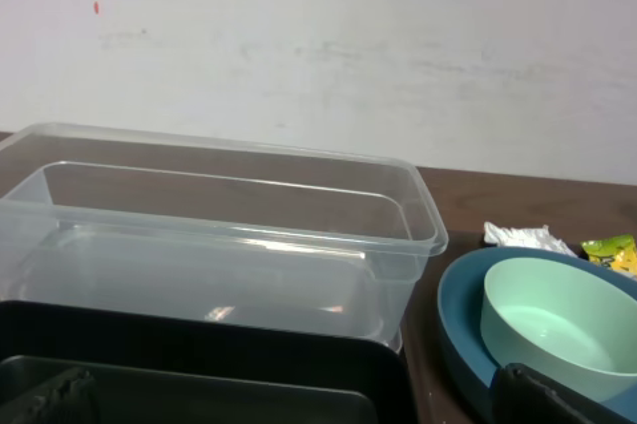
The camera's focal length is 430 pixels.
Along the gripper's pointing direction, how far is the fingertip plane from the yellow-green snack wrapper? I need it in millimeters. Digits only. 297
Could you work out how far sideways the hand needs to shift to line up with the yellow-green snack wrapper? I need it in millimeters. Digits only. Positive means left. -312
